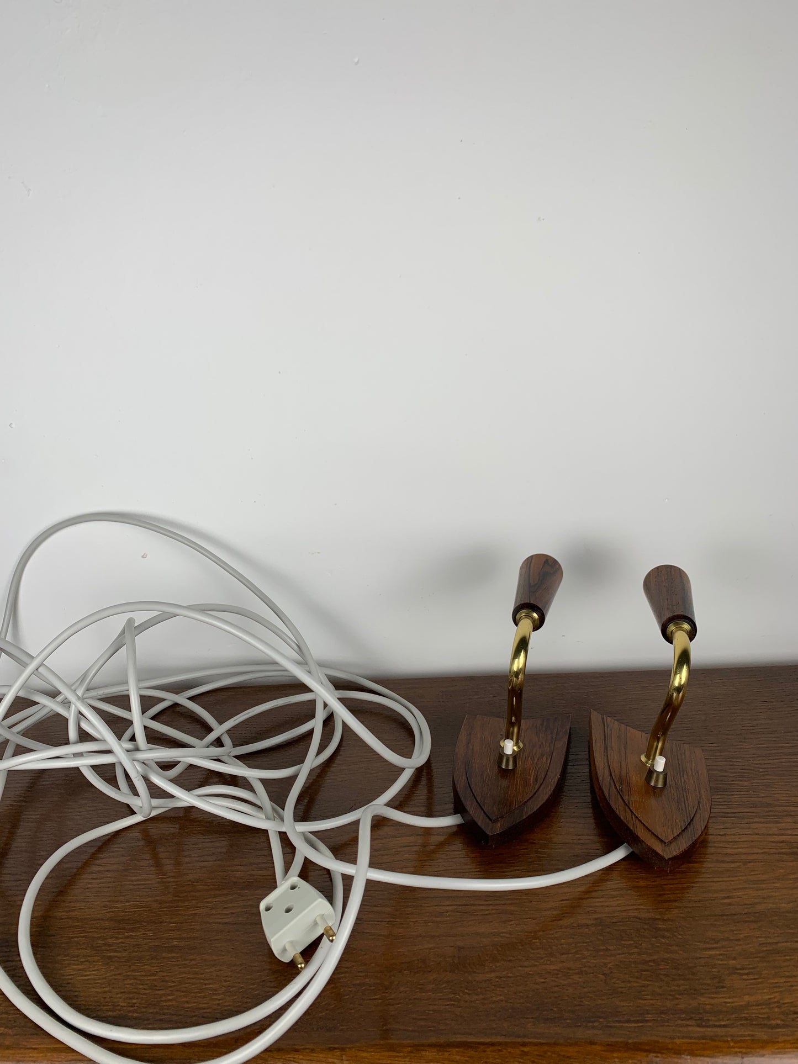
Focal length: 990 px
The z-distance from the camera to the white electrical plug is 20.1 inches.
The brass curved arm at [670, 701] sits 21.5 inches from the camera.
In this photo, of the spot at [790, 87] and the spot at [574, 594], the one closer to the camera is the spot at [790, 87].
The estimated depth of the shield-shaped wooden base at [645, 802] from the camera is 22.2 inches.
In camera coordinates, the spot at [554, 370] has a depth of 23.6 inches.
A string stretched from the spot at [574, 594] to the shield-shaped wooden base at [645, 802] would measure 6.3 inches.
